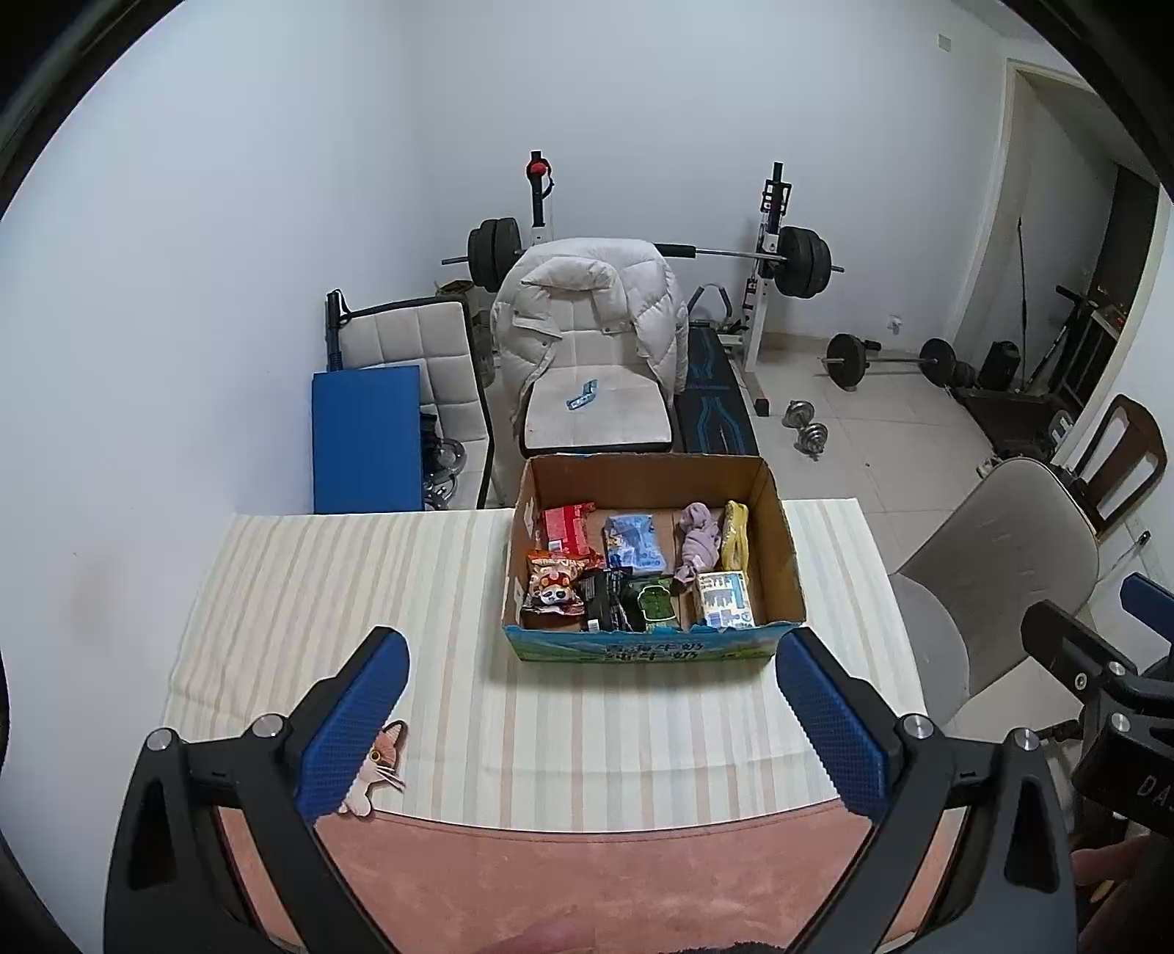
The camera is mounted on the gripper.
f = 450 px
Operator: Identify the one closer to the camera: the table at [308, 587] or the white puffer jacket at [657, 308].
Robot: The table
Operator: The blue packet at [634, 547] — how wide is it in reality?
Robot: 6.9 cm
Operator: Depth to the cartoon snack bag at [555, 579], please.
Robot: 52.5 cm
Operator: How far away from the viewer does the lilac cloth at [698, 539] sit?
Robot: 55.9 cm
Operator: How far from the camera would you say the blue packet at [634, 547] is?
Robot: 57.1 cm
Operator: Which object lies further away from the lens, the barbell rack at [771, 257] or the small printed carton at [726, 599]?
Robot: The barbell rack
